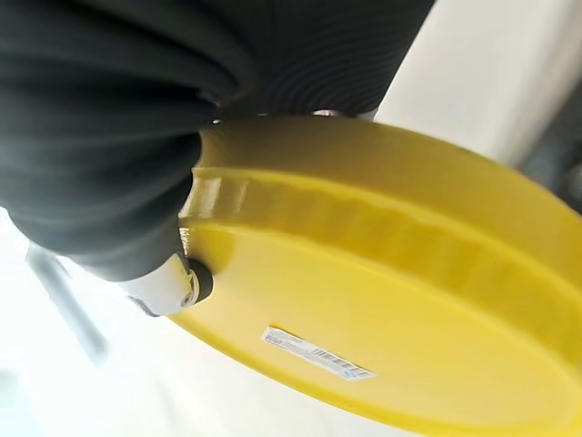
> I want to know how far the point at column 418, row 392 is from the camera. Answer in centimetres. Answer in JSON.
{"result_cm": 18.1}
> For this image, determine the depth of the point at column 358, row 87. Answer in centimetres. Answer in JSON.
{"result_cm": 8.7}
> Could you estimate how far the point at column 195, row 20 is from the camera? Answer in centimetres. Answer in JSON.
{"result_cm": 4.7}
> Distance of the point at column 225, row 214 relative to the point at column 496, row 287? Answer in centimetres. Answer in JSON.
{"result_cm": 7.6}
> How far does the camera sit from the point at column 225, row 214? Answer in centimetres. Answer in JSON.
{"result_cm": 8.4}
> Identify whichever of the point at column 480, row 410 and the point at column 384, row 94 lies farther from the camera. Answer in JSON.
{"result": "point at column 480, row 410"}
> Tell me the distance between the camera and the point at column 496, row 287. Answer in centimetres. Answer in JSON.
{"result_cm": 7.7}
